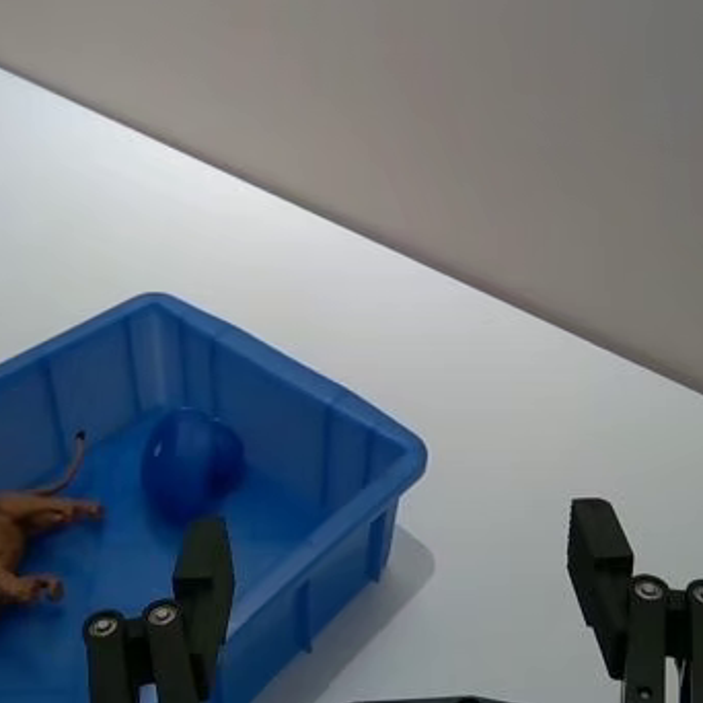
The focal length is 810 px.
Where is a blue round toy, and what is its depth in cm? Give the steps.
Location: (190, 453)
Opposite edges: (150, 501), (226, 425)
Size in the image = √((226 - 150)² + (501 - 425)²) = 107 px
Actual size ≈ 5.0 cm
Depth = focal length · actual size / size in the image = 810 · 5.0 / 107 = 37.9 cm
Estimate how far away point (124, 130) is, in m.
0.739
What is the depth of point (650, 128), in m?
0.463
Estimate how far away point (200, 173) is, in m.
0.680
